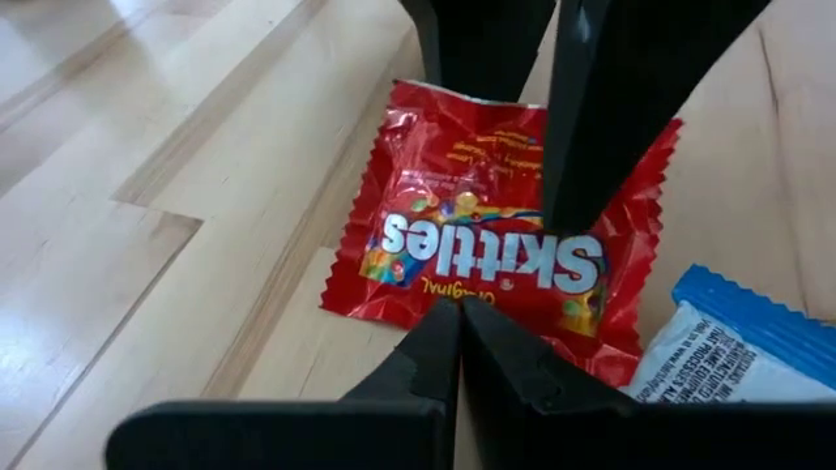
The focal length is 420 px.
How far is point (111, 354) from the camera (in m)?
0.115
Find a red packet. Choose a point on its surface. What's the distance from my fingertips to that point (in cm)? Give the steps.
Where the fingertips would meet: pixel (460, 312), depth ≈ 11.0 cm
Red packet: pixel (446, 236), depth ≈ 11.1 cm
Ahead = object depth - fingertip depth = 11.1 - 11.0 = 0.1 cm
Right of the fingertips ≈ -0.4 cm
Down from the fingertips ≈ -2.0 cm
Distance = √(ahead² + right² + down²) = √(0.1² + (-0.4)² + (-2.0)²) = 2.0 cm
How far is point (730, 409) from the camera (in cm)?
3.5
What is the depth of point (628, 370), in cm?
9.5
